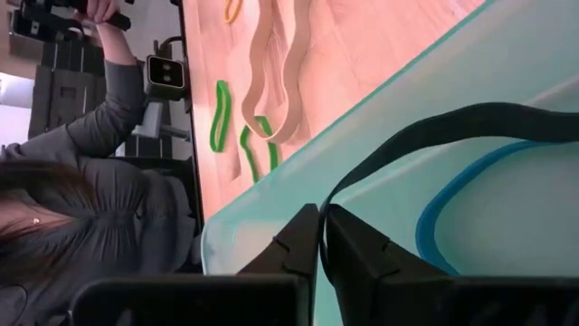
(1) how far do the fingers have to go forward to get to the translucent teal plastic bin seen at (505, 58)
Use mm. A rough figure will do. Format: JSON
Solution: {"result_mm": 31}
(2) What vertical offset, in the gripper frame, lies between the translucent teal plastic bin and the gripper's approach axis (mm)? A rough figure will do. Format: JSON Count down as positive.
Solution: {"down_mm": -55}
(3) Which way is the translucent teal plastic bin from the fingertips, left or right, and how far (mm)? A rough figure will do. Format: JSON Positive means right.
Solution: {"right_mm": 76}
